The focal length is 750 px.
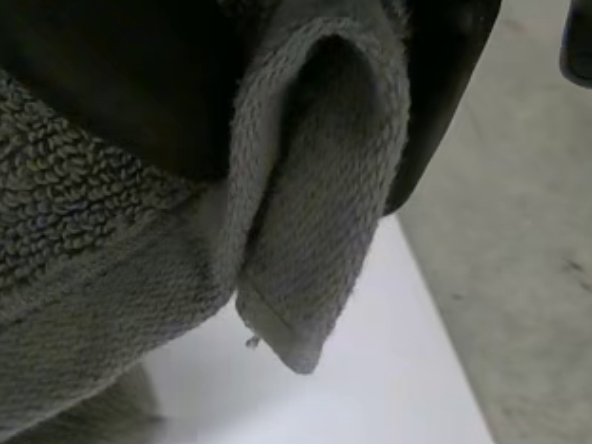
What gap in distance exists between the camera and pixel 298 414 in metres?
0.335

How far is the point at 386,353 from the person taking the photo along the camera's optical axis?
44.3cm

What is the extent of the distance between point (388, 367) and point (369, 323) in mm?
28

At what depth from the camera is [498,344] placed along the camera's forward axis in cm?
54.6

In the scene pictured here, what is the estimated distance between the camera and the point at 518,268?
539mm

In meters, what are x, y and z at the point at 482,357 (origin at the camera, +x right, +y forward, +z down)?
(0.142, 0.551, 0.103)

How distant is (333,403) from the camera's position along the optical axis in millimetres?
363

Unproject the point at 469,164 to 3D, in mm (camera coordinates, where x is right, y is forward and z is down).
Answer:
(130, 555, -43)

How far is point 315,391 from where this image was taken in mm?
355

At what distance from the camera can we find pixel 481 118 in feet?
1.808

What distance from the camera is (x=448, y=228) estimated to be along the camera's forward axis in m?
0.562

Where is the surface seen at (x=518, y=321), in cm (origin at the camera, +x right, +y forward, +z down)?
(16.5, 53.9, 7.4)

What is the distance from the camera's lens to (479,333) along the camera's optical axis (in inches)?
21.76
